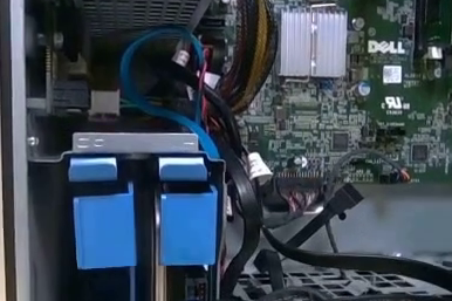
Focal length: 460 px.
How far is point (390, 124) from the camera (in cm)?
31.1
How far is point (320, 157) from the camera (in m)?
0.308
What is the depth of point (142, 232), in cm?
17.3
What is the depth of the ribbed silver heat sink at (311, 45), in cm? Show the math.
Real size ≈ 4.4 cm
Edges: (311, 77), (313, 8)
Apparent size = √((313 - 311)² + (77 - 8)²) = 69 px
Depth = focal length · real size / apparent size = 460 · 4.4 / 69 = 29.3 cm
